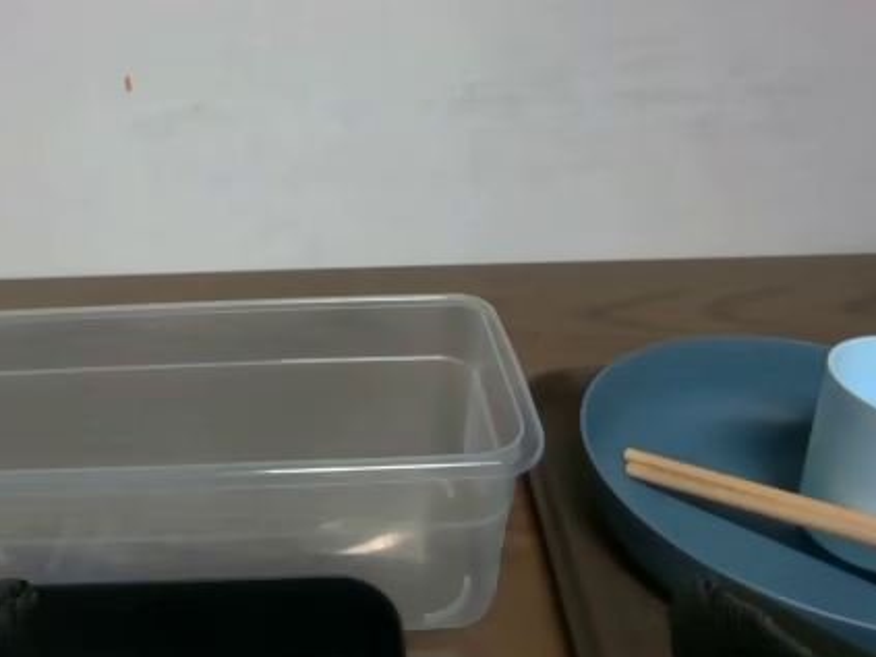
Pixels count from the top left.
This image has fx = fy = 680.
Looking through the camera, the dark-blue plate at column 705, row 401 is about 38.0 centimetres away.
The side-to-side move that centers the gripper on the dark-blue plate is 20.0 centimetres right.
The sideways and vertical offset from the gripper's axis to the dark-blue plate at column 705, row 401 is 20.0 centimetres right and 10.8 centimetres down.
